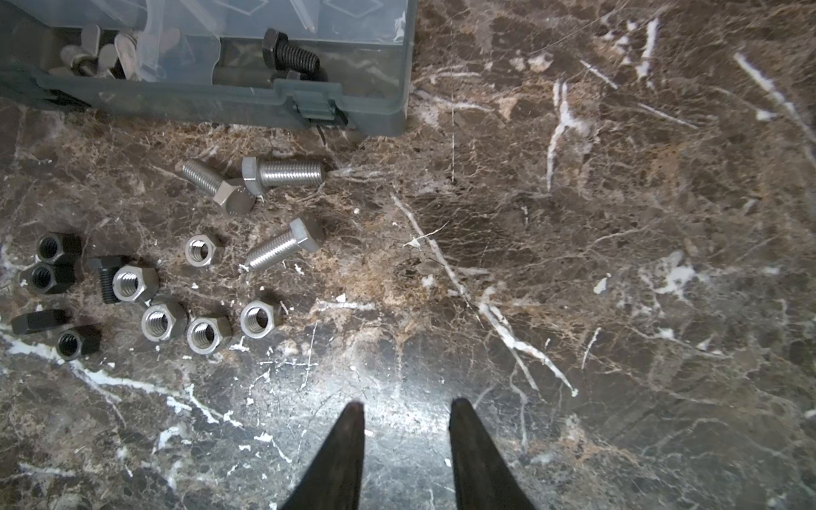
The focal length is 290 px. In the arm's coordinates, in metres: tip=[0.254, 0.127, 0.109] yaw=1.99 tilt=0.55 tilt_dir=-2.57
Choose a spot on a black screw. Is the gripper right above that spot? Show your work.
Black screw: at (106, 264)
Where the gripper would land: (421, 345)
Gap right in the image ~ -0.220 m
Gap up in the image ~ 0.050 m
Image right, in the arm's axes = (cos(yaw), sin(yaw)) = (cos(1.99), sin(1.99)) = (-0.407, 0.913)
Image up, in the arm's axes = (-sin(yaw), cos(yaw)) = (-0.913, -0.407)
Move = gap right * image right + gap up * image up = -0.220 * (-0.407, 0.913) + 0.050 * (-0.913, -0.407) = (0.044, -0.221) m
New position = tip + move = (0.254, 0.127) + (0.044, -0.221) = (0.298, -0.094) m
Length of the move = sqrt(0.044**2 + (-0.221)**2) = 0.225 m
Lined up (within 0.02 m)? 0.225 >= 0.02, so no
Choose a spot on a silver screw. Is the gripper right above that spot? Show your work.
Silver screw: at (304, 236)
Where the gripper would land: (421, 345)
Gap right in the image ~ -0.072 m
Gap up in the image ~ 0.066 m
Image right, in the arm's axes = (cos(yaw), sin(yaw)) = (cos(1.99), sin(1.99)) = (-0.407, 0.913)
Image up, in the arm's axes = (-sin(yaw), cos(yaw)) = (-0.913, -0.407)
Move = gap right * image right + gap up * image up = -0.072 * (-0.407, 0.913) + 0.066 * (-0.913, -0.407) = (-0.031, -0.093) m
New position = tip + move = (0.254, 0.127) + (-0.031, -0.093) = (0.223, 0.034) m
Length of the move = sqrt((-0.031)**2 + (-0.093)**2) = 0.098 m
Lined up (within 0.02 m)? 0.098 >= 0.02, so no
